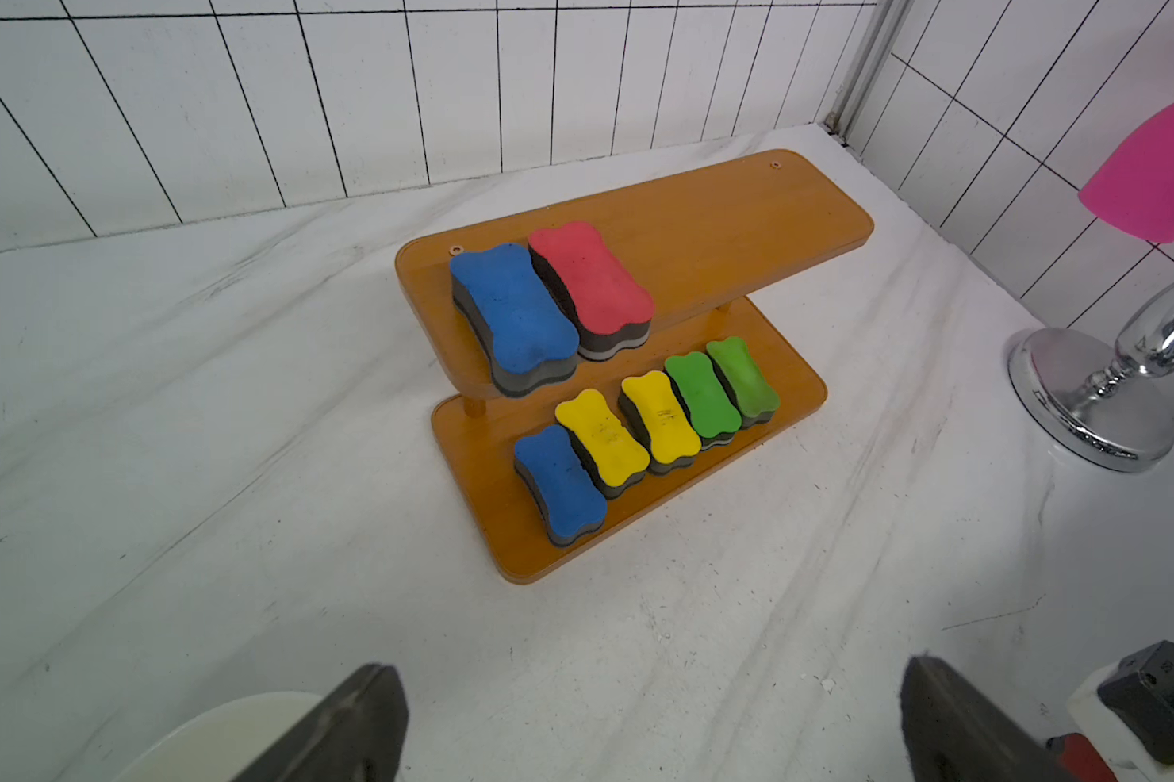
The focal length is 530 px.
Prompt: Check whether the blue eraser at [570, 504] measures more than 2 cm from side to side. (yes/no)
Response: Yes

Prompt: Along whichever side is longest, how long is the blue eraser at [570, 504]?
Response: Best guess, 6.8 cm.

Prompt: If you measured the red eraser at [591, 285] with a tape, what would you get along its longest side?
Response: I'd put the red eraser at [591, 285] at 6.8 cm.

